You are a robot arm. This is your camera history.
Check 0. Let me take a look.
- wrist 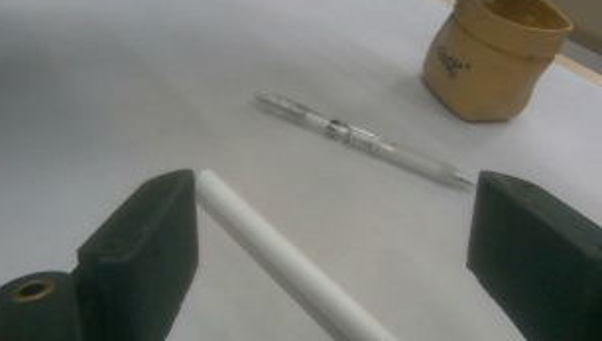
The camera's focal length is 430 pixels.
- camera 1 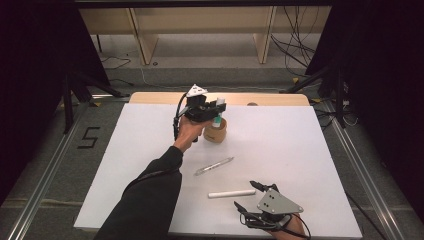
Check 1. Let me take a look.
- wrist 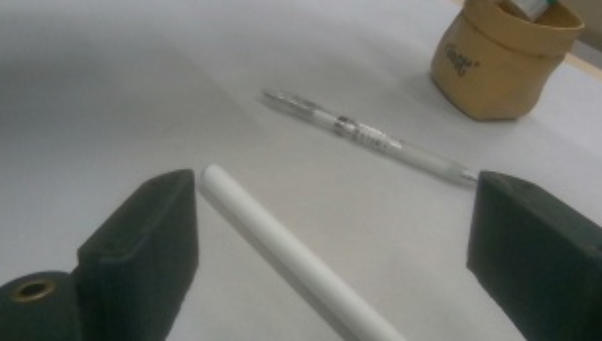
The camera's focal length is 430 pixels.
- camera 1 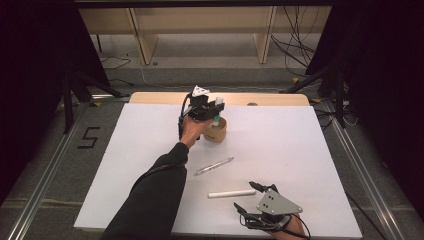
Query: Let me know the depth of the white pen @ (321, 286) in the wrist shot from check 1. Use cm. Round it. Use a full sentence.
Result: The distance from the camera to the white pen @ (321, 286) in the wrist shot from check 1 is 18 cm.
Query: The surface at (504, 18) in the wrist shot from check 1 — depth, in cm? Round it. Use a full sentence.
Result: Measured from the camera, the surface at (504, 18) in the wrist shot from check 1 is 27 cm away.
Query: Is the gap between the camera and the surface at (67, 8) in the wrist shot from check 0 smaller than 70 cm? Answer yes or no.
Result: Yes
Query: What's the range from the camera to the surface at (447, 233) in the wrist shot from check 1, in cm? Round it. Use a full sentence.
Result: Seen from the camera, the surface at (447, 233) in the wrist shot from check 1 lies at a depth of 23 cm.
